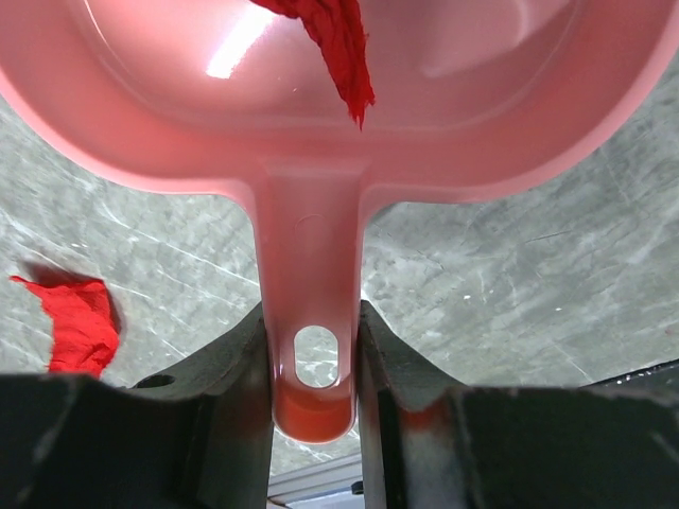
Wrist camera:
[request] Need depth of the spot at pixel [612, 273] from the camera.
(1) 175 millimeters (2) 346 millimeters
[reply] (1)
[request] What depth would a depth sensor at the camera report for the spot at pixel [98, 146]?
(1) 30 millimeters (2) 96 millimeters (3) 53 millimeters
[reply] (2)
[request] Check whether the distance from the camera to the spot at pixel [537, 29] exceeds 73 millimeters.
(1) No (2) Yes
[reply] (2)
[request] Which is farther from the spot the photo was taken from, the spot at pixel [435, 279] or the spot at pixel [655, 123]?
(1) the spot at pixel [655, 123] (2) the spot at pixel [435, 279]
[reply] (2)
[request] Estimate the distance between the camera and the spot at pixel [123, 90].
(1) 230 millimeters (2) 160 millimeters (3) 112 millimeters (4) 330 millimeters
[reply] (3)
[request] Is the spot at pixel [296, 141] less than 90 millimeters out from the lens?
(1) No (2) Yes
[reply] (1)
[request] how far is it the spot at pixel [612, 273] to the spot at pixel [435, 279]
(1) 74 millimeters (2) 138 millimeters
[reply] (1)
